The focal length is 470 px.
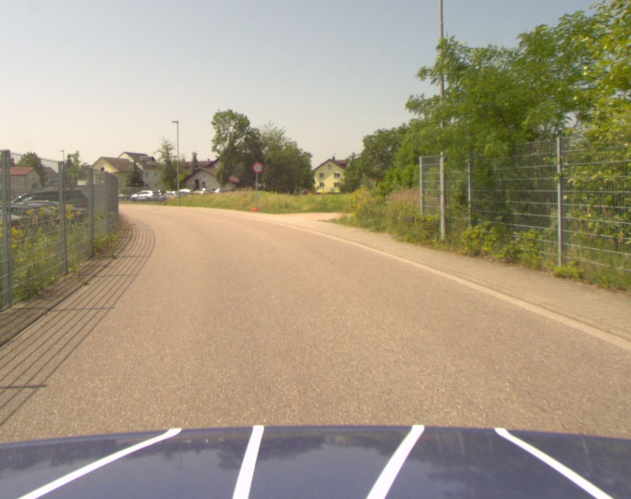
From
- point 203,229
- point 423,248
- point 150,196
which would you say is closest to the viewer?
point 423,248

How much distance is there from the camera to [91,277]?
883 cm

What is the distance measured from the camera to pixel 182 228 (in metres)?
19.3

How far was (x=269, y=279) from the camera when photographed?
28.2ft

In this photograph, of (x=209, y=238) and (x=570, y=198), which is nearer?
(x=570, y=198)

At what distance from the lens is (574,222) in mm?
8015

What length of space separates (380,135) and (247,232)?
6252 cm

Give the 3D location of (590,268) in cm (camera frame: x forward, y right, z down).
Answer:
(745, 389, 22)

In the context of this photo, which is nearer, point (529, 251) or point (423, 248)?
point (529, 251)

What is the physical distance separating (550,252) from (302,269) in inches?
169

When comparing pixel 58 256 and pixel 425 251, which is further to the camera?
pixel 425 251

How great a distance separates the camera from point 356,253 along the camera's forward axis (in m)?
11.6

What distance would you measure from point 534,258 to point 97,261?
8837 millimetres

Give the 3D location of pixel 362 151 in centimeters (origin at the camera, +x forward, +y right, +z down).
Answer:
(7686, 716, -1611)

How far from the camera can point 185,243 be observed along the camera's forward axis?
14.0m

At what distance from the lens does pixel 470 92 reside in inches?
332

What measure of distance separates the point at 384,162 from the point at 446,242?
6958cm

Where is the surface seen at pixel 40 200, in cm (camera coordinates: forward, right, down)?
(707, -445, -76)

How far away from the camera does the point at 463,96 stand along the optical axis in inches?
341

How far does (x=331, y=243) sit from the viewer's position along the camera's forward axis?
1337 centimetres

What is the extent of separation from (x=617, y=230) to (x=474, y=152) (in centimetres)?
311

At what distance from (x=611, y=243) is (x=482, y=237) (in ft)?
8.14

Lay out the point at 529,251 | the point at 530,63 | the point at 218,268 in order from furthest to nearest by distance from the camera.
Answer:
the point at 218,268 > the point at 529,251 > the point at 530,63
